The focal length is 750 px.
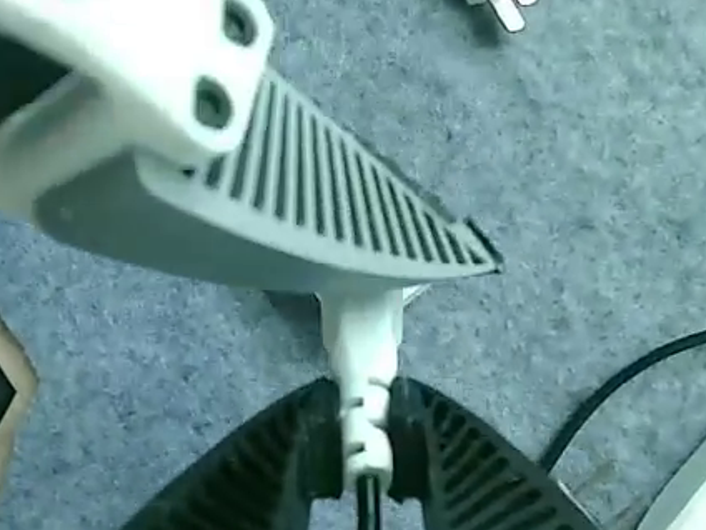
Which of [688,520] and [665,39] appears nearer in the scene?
[688,520]

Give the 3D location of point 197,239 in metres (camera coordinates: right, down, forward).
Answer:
(-0.019, -0.003, 0.097)

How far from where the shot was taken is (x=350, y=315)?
0.136 meters

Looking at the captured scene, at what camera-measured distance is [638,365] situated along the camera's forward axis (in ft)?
0.685

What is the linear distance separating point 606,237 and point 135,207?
162mm

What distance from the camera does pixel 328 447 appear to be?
4.59 inches

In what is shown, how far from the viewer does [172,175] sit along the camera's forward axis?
89 millimetres

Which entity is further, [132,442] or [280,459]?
[132,442]

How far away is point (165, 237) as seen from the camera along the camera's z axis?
0.096 m

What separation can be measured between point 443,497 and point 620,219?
0.143 meters

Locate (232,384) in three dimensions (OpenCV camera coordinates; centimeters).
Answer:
(-3.3, 3.3, 21.3)

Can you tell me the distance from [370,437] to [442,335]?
3.87 inches

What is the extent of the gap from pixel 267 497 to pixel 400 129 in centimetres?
14.5

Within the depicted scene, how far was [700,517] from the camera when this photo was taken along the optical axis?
0.613 ft

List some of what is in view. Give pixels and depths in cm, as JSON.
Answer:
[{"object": "white two-prong plug", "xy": [360, 339], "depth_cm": 13.3}]

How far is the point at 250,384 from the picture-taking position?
0.213 m

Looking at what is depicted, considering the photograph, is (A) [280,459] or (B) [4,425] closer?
(A) [280,459]

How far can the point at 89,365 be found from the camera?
21.5 cm
